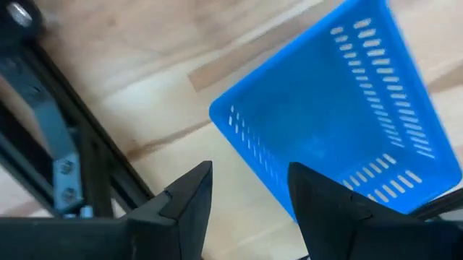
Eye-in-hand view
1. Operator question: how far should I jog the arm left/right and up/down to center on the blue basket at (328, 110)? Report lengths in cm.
Right by 7.4cm, then up by 0.3cm
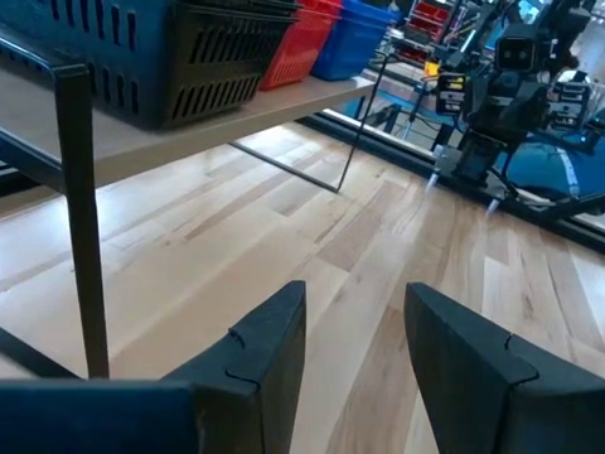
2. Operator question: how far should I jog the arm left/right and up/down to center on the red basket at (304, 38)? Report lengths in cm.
Left by 2.7cm, then up by 8.6cm
